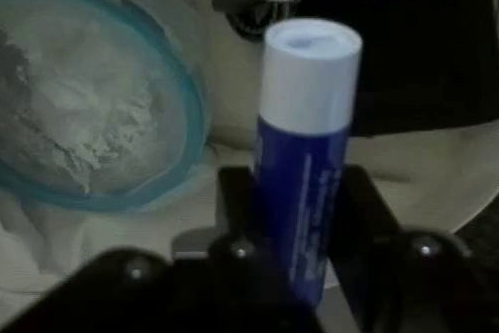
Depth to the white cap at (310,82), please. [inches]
The camera is 5.4 in from the white cap at (310,82).
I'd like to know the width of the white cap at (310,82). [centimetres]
roughly 1.8 cm
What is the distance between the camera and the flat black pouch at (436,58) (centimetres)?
About 36.7 cm.
